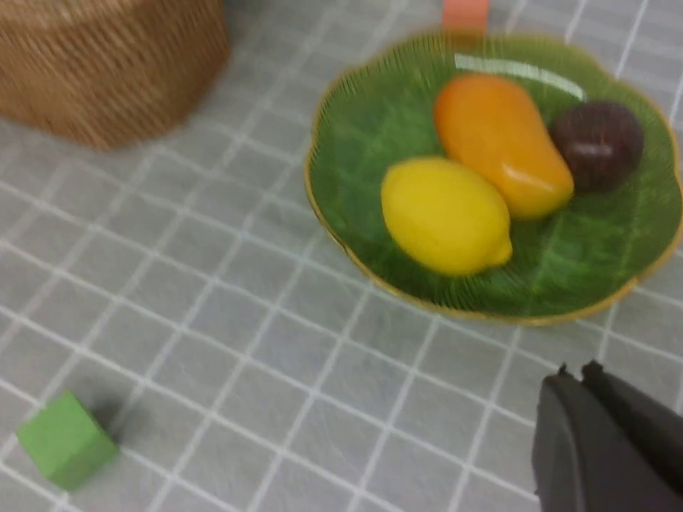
est. distance the green cube located at (66, 441) to the surface at (131, 403)	0.049 m
lens-to-green cube located at (66, 441) distance	0.334 m
Euclidean the surface at (149, 241)–the surface at (458, 454)	0.243 m
sensor-to-surface at (80, 398) distance	0.379 m
lens-to-surface at (458, 454) distance	0.362 m
the surface at (149, 241) distance to camera	0.438 m
